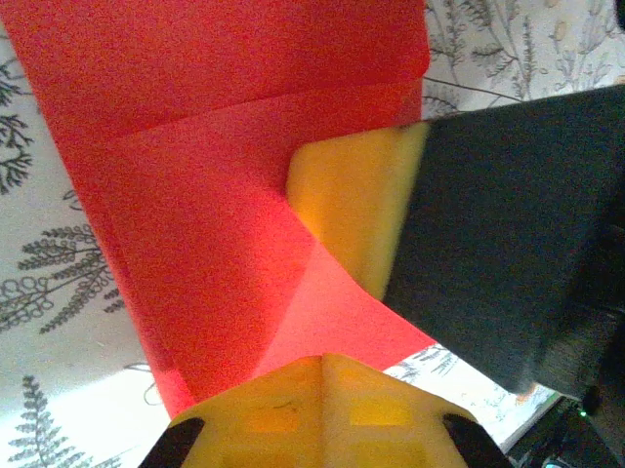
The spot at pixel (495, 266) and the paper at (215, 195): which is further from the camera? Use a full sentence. Between the spot at pixel (495, 266) and the paper at (215, 195), the more distant from the lens is the paper at (215, 195).
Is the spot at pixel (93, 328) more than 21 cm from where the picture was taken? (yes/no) no
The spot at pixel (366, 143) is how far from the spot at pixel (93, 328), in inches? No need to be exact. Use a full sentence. The spot at pixel (366, 143) lies at a distance from the spot at pixel (93, 328) of about 3 in.
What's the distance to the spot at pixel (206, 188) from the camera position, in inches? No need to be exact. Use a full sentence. The depth of the spot at pixel (206, 188) is 3 in.
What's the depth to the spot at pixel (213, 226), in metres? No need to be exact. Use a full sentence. The spot at pixel (213, 226) lies at roughly 0.09 m from the camera.
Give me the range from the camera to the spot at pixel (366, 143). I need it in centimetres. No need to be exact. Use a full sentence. Relative to the camera, the spot at pixel (366, 143) sits at a depth of 7 cm.
